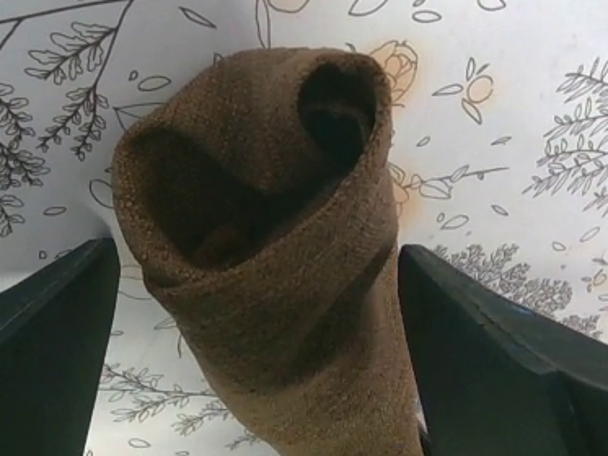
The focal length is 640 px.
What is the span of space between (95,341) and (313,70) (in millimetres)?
72

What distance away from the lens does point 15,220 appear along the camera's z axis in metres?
0.134

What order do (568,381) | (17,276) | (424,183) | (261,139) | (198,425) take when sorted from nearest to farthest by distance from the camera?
(568,381), (261,139), (17,276), (424,183), (198,425)

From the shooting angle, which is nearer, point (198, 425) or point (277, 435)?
point (277, 435)

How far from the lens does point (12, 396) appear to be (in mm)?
90

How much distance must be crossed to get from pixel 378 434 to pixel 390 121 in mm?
81

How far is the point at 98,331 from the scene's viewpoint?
13.6cm

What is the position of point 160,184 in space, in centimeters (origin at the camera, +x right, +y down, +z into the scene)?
(-2.9, -0.9, 12.8)

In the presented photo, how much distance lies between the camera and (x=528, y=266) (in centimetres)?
21.8

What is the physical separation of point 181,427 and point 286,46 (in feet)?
0.422

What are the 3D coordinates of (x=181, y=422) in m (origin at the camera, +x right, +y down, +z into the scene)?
(-0.038, 0.061, 0.202)

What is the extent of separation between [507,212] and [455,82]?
0.183 ft

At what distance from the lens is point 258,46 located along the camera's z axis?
0.130 meters

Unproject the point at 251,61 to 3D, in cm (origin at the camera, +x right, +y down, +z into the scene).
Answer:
(-1.0, -3.3, 12.5)

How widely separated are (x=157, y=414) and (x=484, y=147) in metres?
0.123

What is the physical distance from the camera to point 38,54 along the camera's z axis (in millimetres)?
114

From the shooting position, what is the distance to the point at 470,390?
0.104 meters

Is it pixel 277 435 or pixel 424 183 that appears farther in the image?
pixel 424 183

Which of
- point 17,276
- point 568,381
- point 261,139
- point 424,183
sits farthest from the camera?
point 424,183

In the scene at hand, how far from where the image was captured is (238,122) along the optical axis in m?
0.123

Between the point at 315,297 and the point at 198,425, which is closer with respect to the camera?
the point at 315,297

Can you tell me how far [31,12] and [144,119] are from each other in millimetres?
29

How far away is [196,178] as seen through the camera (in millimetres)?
130
